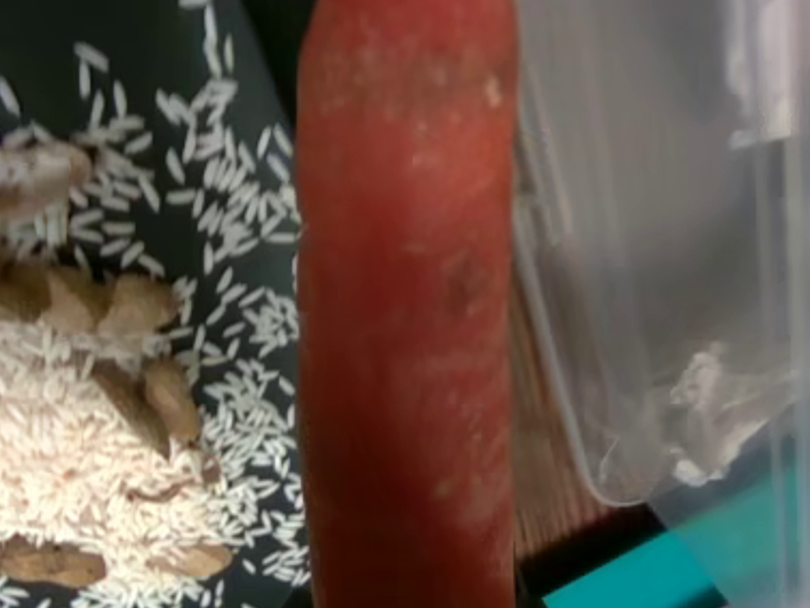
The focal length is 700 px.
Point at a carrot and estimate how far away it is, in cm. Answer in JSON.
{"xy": [409, 54], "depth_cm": 6.2}
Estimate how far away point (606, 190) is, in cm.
18.8
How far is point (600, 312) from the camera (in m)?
0.206
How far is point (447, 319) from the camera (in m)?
0.066
